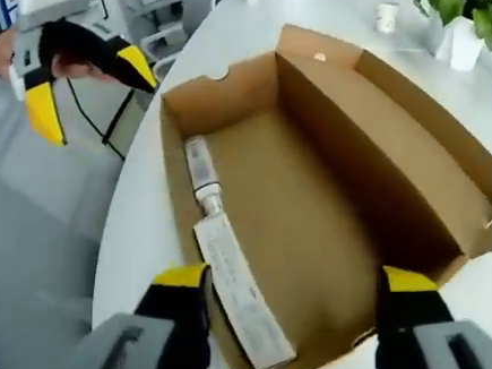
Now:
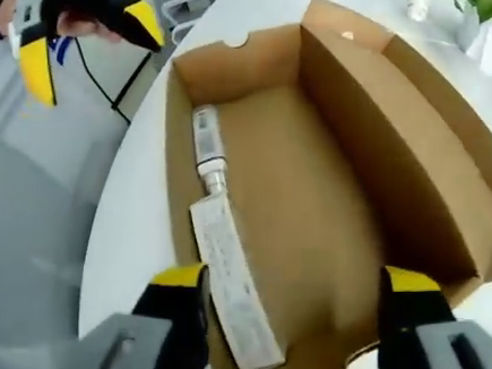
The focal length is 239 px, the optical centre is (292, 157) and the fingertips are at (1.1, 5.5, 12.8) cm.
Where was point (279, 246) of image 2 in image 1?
[278, 256]
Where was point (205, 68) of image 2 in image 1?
[191, 102]
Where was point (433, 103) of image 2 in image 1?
[408, 110]
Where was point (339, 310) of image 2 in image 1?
[342, 306]
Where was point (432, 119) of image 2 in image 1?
[408, 125]
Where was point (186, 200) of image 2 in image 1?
[189, 221]
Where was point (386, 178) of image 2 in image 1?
[369, 183]
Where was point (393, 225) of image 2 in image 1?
[381, 225]
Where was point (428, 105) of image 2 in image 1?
[403, 113]
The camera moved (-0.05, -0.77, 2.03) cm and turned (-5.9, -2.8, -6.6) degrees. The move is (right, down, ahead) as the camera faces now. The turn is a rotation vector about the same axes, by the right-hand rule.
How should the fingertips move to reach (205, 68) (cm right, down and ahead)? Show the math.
Match in image 1: (191, 102)
Lens distortion: too large to triangulate
Depth by eye ≈ 24.1 cm
Right of the camera ≈ -9.7 cm
Down from the camera ≈ -9.9 cm
From the fingertips = (right, down, depth) − fingertips = (-9.7, -9.9, 24.1) − (1.1, 5.5, 12.8) = (-10.8, -15.4, 11.3) cm
Between the fingers? no
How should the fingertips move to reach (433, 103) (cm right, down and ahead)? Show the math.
Match in image 1: (408, 110)
Lens distortion: too large to triangulate
Depth by eye ≈ 26.1 cm
Right of the camera ≈ 18.1 cm
Down from the camera ≈ -6.9 cm
From the fingertips = (right, down, depth) − fingertips = (18.1, -6.9, 26.1) − (1.1, 5.5, 12.8) = (17.0, -12.4, 13.3) cm
Between the fingers? no
